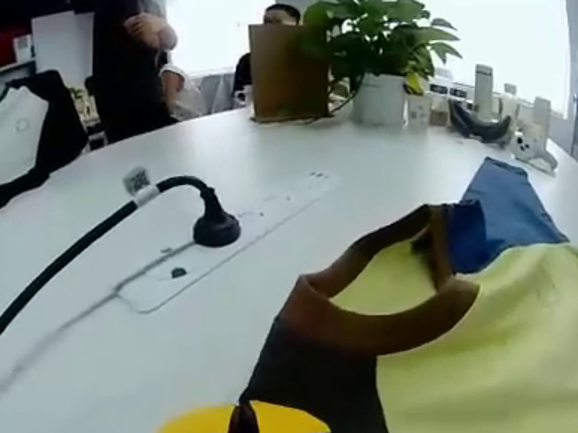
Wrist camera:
In the real scene, the potted plant seen at <378, 44> and the brown collar seen at <386, 329> are separated by 688 millimeters, point to point.
In the real scene, the white power strip seen at <259, 220> and the white table seen at <56, 357> are separated by 192 millimeters, point to point.
In the real scene, the surface at <241, 27> and the surface at <45, 256> are separated by 3243 millimeters, point to point.
In the real scene, the surface at <212, 276> and the surface at <390, 61> are separated by 685 millimeters, point to point.
In the real scene, the surface at <15, 58> and the surface at <239, 200> are separated by 4756 millimeters, point to point.
